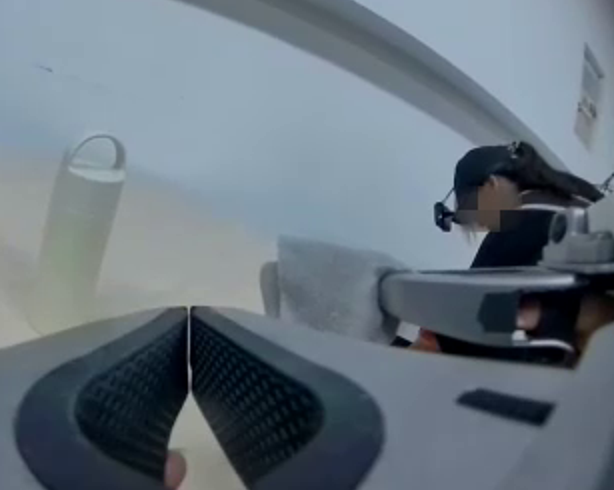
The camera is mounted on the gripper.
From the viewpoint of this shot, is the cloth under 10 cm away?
No
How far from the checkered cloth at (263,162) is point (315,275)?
I'd need a view that shows the checkered cloth, and this one doesn't.
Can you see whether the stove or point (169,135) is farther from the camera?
I'd need a view that shows the stove, and this one doesn't.
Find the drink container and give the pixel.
(87,215)
